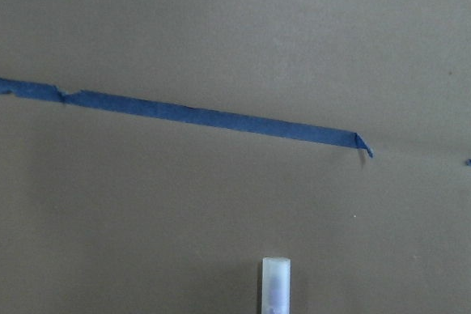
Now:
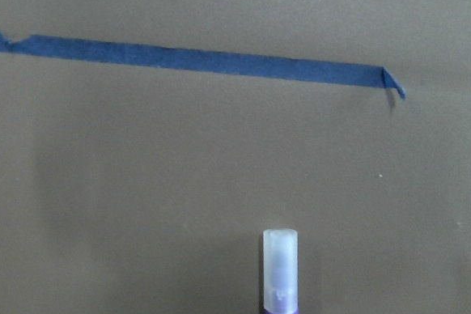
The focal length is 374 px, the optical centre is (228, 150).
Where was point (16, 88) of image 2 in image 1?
[64, 131]
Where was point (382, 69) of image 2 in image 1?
[355, 134]
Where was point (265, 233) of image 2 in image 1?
[264, 260]
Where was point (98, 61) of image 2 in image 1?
[135, 114]
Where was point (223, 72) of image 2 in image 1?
[235, 129]
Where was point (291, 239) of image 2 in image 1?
[285, 266]
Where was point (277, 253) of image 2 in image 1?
[273, 277]
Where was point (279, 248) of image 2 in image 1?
[276, 272]
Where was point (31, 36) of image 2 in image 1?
[81, 90]
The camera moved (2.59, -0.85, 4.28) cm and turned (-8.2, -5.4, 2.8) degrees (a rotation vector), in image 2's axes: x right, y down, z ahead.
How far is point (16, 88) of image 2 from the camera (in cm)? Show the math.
Match in image 1: (64, 131)
Lens distortion: small
Corrected for the turn = (64, 131) rotated by (8.2, 5.4, -2.8) degrees = (100, 85)
Shift in x = 100 - 16 = 84 px
Pixels from centre = 100 - 228 = -128 px
Depth = (focal length * move right - pixels from centre * move ahead) / shift = (374 * 2.59 - (-128) * 4.28) / 84 = (968.66 - (-547.84)) / 84 = 1516.5 / 84 = 18.1 cm
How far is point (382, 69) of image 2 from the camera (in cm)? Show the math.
Match in image 1: (355, 134)
Lens distortion: small
Corrected for the turn = (355, 134) rotated by (8.2, 5.4, -2.8) degrees = (396, 70)
Shift in x = 396 - 382 = 14 px
Pixels from centre = 396 - 228 = 168 px
Depth = (focal length * move right - pixels from centre * move ahead) / shift = (374 * 2.59 - 168 * 4.28) / 14 = (968.66 - 719.04) / 14 = 249.62 / 14 = 17.8 cm
